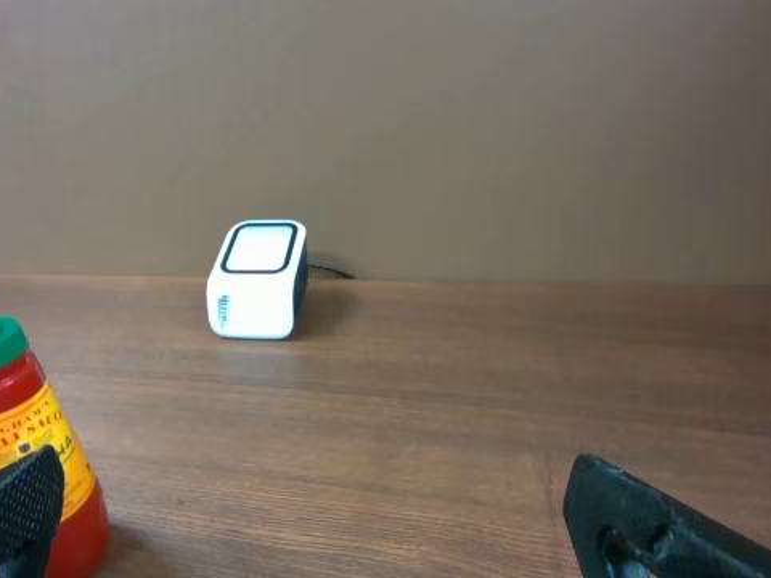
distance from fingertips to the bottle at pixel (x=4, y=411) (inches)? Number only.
8.1

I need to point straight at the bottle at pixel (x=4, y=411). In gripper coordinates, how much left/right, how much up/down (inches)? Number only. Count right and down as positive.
(-5.7, 3.2)

